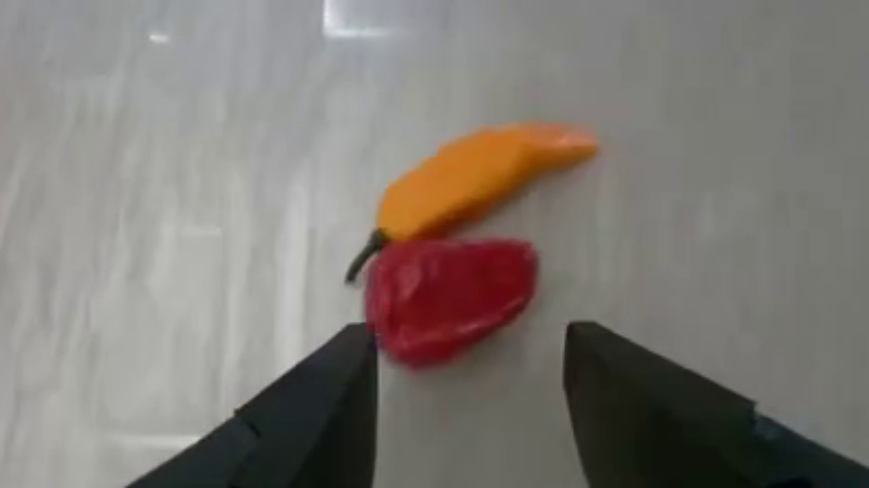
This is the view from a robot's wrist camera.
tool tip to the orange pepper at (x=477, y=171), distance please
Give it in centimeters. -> 6.0
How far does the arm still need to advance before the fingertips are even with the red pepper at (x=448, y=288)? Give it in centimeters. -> 3.5
